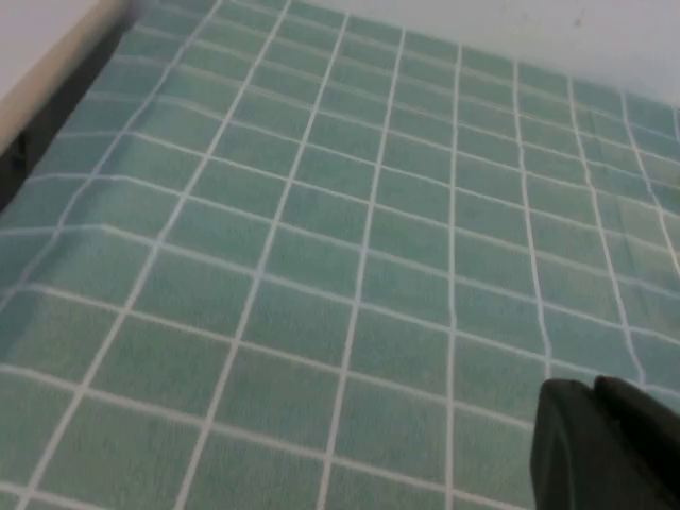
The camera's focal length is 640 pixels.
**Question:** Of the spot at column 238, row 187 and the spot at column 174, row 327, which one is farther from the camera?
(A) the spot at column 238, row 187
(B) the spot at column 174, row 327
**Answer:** A

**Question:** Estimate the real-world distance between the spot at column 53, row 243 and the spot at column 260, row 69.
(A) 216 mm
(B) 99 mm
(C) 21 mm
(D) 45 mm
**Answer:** A

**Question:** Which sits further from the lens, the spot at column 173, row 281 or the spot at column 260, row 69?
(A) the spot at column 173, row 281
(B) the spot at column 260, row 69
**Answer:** B

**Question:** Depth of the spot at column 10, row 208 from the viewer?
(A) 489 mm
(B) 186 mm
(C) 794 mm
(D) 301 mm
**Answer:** D

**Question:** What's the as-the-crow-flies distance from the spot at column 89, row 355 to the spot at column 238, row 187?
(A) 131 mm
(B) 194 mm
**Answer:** A

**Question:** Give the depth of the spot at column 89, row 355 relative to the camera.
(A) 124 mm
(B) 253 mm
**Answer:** B

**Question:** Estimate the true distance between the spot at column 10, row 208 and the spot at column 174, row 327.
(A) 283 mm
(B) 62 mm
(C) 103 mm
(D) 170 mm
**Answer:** C

